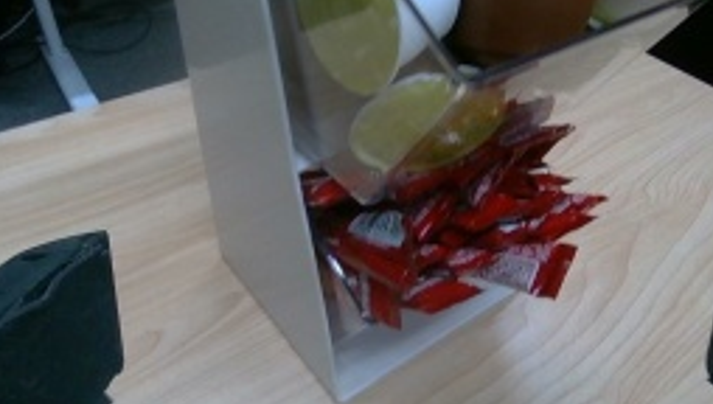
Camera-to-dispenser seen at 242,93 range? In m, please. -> Roughly 0.25 m from the viewpoint.
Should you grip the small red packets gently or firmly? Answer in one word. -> Gently
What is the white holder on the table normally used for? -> It is normally used for storing small items and keeping them within easy reach.
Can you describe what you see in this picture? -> A white and clear holder filled with a pile of small red packets stands on a light wood-grain table, with round yellow-green ends of other items visible above the packets.
